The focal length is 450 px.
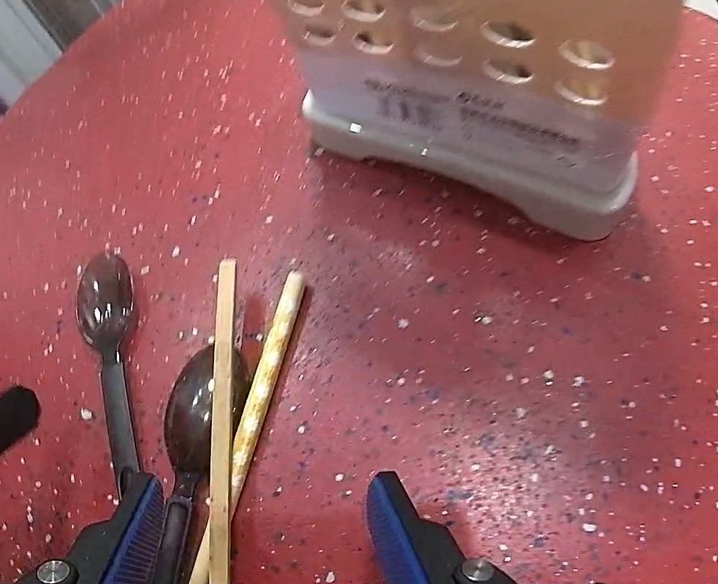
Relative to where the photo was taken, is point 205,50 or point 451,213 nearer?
point 451,213

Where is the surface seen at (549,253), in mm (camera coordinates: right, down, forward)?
(75, -17, 168)

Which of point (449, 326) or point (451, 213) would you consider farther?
point (451, 213)

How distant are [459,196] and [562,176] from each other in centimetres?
4.7

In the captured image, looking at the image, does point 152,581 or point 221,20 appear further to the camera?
point 221,20

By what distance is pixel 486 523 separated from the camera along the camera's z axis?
12.3cm

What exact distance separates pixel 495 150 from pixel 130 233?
0.172m

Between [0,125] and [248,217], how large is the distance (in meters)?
0.379

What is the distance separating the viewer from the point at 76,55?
14.88 inches

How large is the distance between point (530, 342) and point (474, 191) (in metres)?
0.070

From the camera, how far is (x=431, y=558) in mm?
78

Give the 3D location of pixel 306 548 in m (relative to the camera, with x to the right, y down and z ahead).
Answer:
(-0.014, 0.079, 0.125)

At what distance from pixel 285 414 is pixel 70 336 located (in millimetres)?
116

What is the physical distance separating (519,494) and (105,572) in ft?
0.385

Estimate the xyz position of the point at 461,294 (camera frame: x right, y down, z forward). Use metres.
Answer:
(0.038, 0.000, 0.163)

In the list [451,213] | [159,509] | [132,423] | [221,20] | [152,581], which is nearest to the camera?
[159,509]

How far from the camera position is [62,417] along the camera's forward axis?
0.159 metres

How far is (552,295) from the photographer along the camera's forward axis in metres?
0.159

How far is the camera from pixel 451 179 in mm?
193

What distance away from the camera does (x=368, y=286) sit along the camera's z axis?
0.558 feet

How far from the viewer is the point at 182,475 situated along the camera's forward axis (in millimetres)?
140

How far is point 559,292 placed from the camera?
159mm

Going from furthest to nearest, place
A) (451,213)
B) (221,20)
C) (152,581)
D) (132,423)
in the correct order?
1. (221,20)
2. (451,213)
3. (132,423)
4. (152,581)
